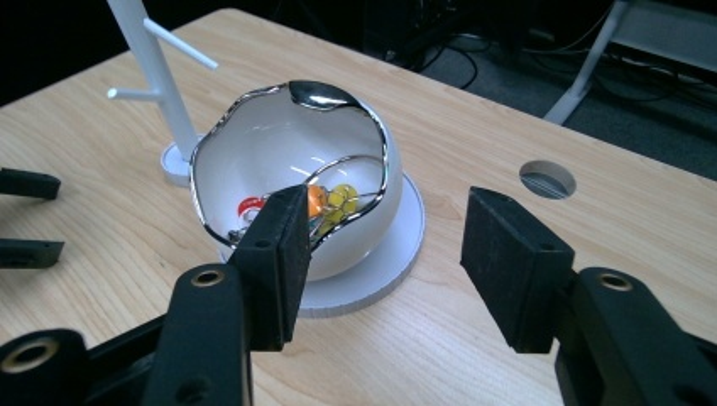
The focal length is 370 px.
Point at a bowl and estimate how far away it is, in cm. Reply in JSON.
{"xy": [296, 134], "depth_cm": 28.6}
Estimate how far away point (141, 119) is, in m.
0.409
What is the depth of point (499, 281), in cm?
8.4
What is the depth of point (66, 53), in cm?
78.9
